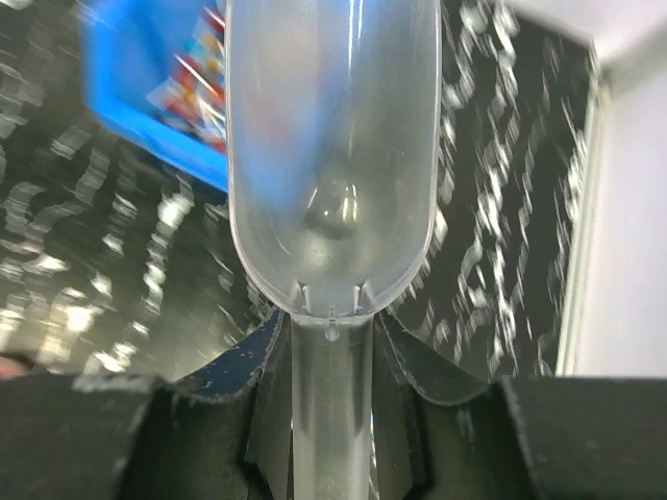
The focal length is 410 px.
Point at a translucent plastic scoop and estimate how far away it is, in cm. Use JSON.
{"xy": [335, 78], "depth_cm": 11.2}
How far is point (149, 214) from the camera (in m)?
0.34
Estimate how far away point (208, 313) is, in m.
0.33
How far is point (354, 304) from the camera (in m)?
0.12
